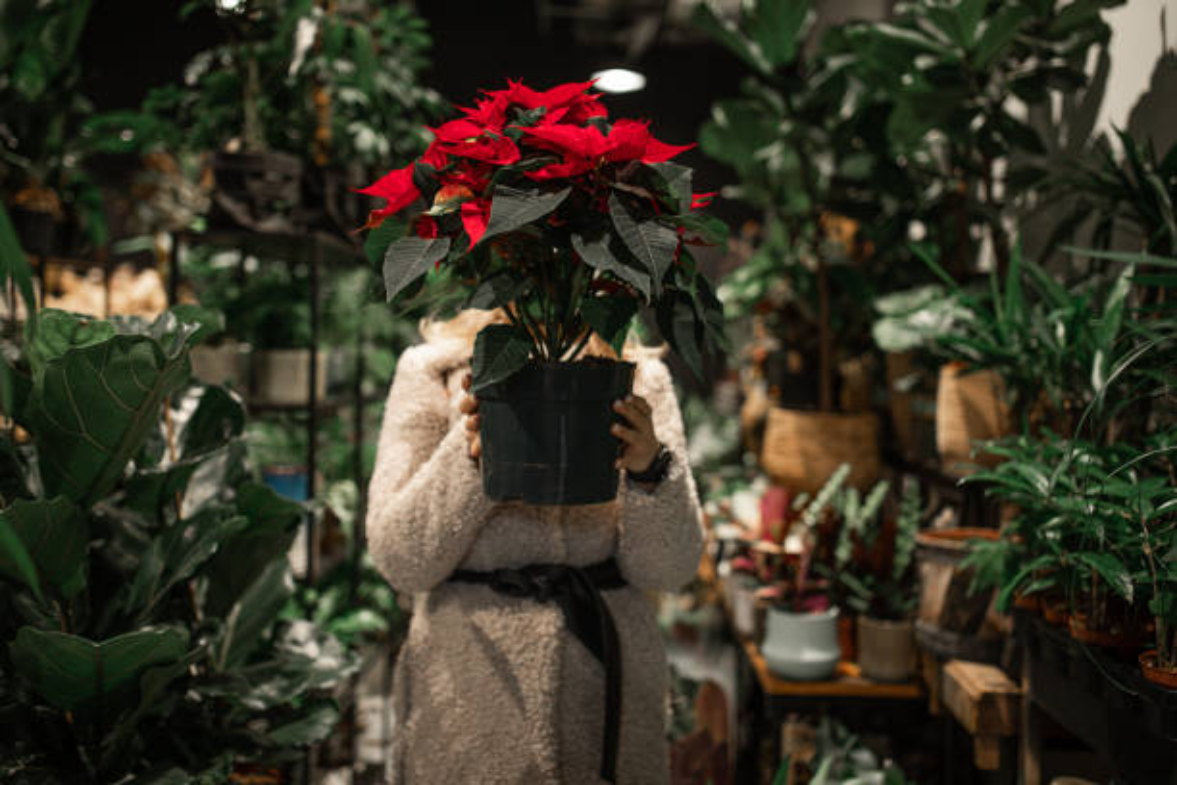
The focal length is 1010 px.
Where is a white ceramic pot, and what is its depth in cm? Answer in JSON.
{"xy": [802, 645], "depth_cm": 214.8}
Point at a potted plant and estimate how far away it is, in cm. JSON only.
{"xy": [552, 272], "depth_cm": 126.4}
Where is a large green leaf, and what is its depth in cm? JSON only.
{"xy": [100, 408], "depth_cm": 142.0}
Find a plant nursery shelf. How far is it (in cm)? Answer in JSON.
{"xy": [277, 245], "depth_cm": 247.2}
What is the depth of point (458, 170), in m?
1.21
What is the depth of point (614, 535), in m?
1.55
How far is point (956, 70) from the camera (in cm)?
203.6
